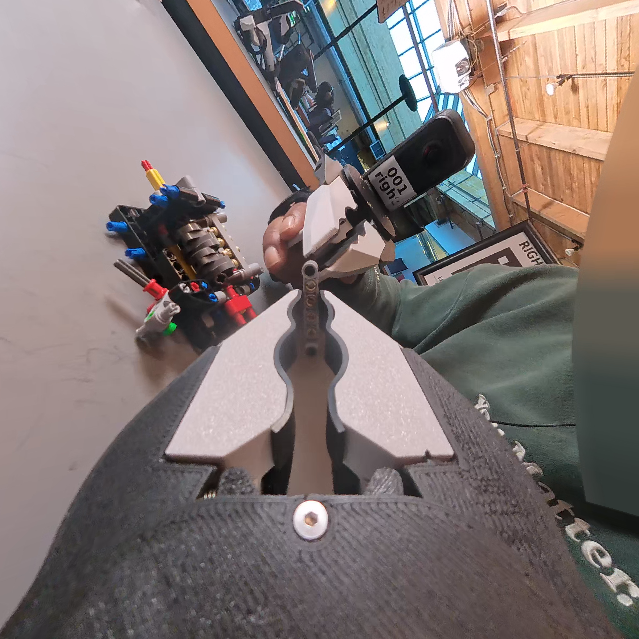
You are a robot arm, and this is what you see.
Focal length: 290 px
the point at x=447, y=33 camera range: 415.1 centimeters.
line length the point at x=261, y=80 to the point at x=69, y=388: 64.4 centimeters.
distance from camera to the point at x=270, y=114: 55.0 centimeters.
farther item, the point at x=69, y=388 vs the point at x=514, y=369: The point at x=514, y=369.
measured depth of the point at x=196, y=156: 29.0 centimeters.
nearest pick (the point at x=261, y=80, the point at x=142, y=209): The point at x=142, y=209.
